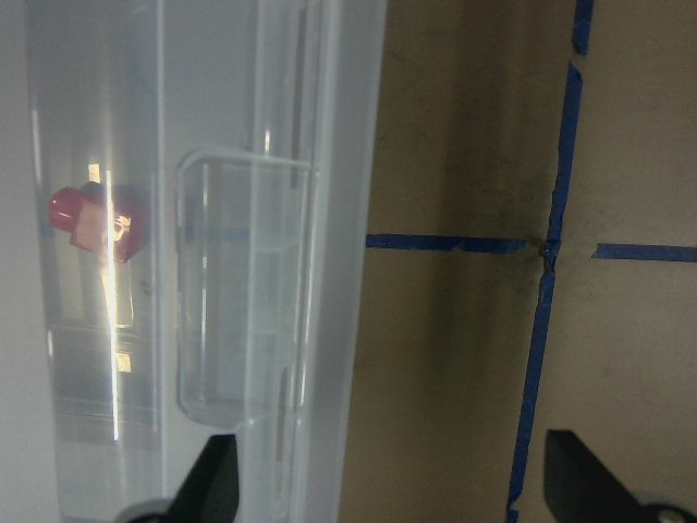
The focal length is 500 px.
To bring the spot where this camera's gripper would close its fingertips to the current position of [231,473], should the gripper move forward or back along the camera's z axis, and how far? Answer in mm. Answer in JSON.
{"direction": "back", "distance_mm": 22}

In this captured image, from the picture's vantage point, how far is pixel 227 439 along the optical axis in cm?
14.1

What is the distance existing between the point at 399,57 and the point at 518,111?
80 millimetres

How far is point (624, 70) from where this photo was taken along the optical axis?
30.0 centimetres

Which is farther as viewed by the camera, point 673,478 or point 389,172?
point 673,478

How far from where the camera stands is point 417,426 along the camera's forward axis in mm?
364

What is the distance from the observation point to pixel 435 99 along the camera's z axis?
30.7 centimetres

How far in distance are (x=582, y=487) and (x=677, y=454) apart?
317mm

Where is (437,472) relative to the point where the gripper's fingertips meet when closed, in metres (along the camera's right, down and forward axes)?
(0.050, 0.099, 0.214)

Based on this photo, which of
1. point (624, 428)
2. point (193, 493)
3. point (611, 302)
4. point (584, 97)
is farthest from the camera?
point (624, 428)

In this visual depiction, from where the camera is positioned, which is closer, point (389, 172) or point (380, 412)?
point (389, 172)

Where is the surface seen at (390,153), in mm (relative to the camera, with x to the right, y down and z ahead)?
(22, -66, 315)

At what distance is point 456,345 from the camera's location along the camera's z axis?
0.348 meters

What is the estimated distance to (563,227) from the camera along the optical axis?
0.326 metres

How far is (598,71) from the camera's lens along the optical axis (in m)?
0.301

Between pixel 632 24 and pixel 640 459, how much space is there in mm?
298

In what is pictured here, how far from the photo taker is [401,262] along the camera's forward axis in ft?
1.096

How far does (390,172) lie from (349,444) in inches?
7.82

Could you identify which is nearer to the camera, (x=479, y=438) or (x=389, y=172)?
(x=389, y=172)

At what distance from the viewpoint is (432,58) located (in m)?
0.302

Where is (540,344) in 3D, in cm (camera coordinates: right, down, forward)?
(12.8, 6.0, 34.7)

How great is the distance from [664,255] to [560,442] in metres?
0.249

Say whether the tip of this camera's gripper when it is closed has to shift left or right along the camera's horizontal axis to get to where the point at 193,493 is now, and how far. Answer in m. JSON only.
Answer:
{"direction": "left", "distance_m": 0.048}

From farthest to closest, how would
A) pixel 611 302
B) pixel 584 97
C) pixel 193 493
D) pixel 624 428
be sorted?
pixel 624 428
pixel 611 302
pixel 584 97
pixel 193 493

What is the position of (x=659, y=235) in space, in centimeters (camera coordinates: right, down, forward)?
(19.7, -1.4, 32.6)

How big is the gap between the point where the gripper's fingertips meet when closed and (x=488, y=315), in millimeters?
200

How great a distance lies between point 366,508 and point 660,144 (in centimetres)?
32.5
